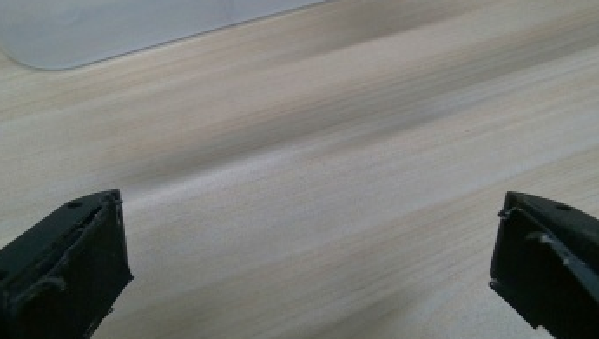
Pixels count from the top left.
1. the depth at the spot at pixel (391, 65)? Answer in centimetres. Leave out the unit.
15.8
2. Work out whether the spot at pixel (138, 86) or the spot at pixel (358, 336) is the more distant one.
spot at pixel (138, 86)
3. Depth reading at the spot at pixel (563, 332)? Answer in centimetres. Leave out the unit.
7.2
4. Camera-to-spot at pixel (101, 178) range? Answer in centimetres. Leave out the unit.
12.7
